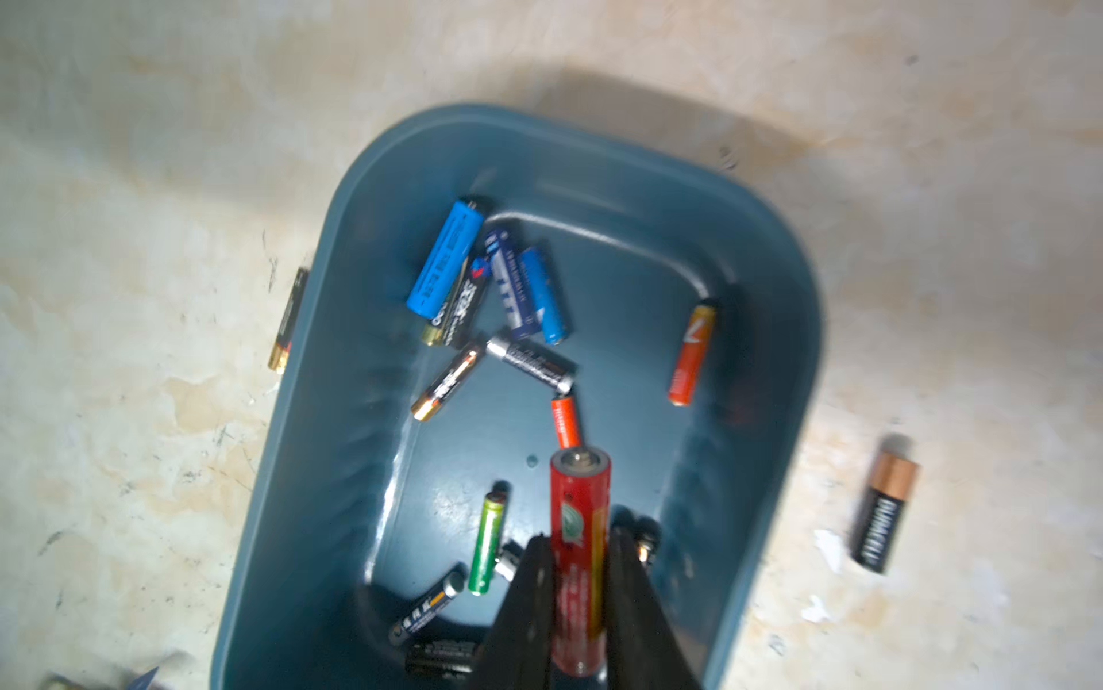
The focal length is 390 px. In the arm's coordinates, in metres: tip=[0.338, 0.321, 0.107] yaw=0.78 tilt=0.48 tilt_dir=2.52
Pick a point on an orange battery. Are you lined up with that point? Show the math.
Orange battery: at (695, 341)
Spot straight below the gripper: (580, 563)
Offset right in the image: about 0.047 m
Offset up in the image: about 0.052 m
Image right, in the arm's axes = (cos(yaw), sin(yaw)) = (cos(0.78), sin(0.78)) = (0.711, 0.703)
Image up, in the arm's axes = (-sin(yaw), cos(yaw)) = (-0.703, 0.711)
Move = offset right * image right + offset up * image up = 0.047 * (0.711, 0.703) + 0.052 * (-0.703, 0.711) = (-0.003, 0.070) m
Goal = tip + move = (0.338, 0.321) + (-0.003, 0.070) = (0.335, 0.391) m
Length of the move = sqrt((-0.003)^2 + 0.070^2) = 0.070 m
Lined up (within 0.02 m)? 0.070 >= 0.02, so no
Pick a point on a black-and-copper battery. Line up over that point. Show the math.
Black-and-copper battery: at (457, 372)
Spot straight below the gripper: (580, 563)
Offset right in the image: about -0.060 m
Offset up in the image: about 0.039 m
Image right, in the arm's axes = (cos(yaw), sin(yaw)) = (cos(0.78), sin(0.78)) = (0.711, 0.703)
Image up, in the arm's axes = (-sin(yaw), cos(yaw)) = (-0.703, 0.711)
Move = offset right * image right + offset up * image up = -0.060 * (0.711, 0.703) + 0.039 * (-0.703, 0.711) = (-0.070, -0.014) m
Goal = tip + move = (0.338, 0.321) + (-0.070, -0.014) = (0.268, 0.307) m
Length of the move = sqrt((-0.070)^2 + (-0.014)^2) = 0.071 m
Lined up before moving (within 0.02 m)? 0.071 >= 0.02, so no
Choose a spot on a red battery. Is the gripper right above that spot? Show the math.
Red battery: at (579, 466)
Spot straight below the gripper: (580, 563)
Offset right in the image: about 0.000 m
Offset up in the image: about 0.027 m
Image right, in the arm's axes = (cos(yaw), sin(yaw)) = (cos(0.78), sin(0.78)) = (0.711, 0.703)
Image up, in the arm's axes = (-sin(yaw), cos(yaw)) = (-0.703, 0.711)
Move = offset right * image right + offset up * image up = 0.000 * (0.711, 0.703) + 0.027 * (-0.703, 0.711) = (-0.019, 0.019) m
Goal = tip + move = (0.338, 0.321) + (-0.019, 0.019) = (0.319, 0.340) m
Length of the move = sqrt((-0.019)^2 + 0.019^2) = 0.027 m
Lined up (within 0.02 m)? 0.027 >= 0.02, so no
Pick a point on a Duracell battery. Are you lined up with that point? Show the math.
Duracell battery: at (894, 472)
Spot straight below the gripper: (580, 563)
Offset right in the image: about 0.130 m
Offset up in the image: about -0.001 m
Image right, in the arm's axes = (cos(yaw), sin(yaw)) = (cos(0.78), sin(0.78)) = (0.711, 0.703)
Image up, in the arm's axes = (-sin(yaw), cos(yaw)) = (-0.703, 0.711)
Move = offset right * image right + offset up * image up = 0.130 * (0.711, 0.703) + (-0.001) * (-0.703, 0.711) = (0.093, 0.091) m
Goal = tip + move = (0.338, 0.321) + (0.093, 0.091) = (0.431, 0.412) m
Length of the move = sqrt(0.093^2 + 0.091^2) = 0.130 m
Lined up (within 0.02 m)? 0.130 >= 0.02, so no
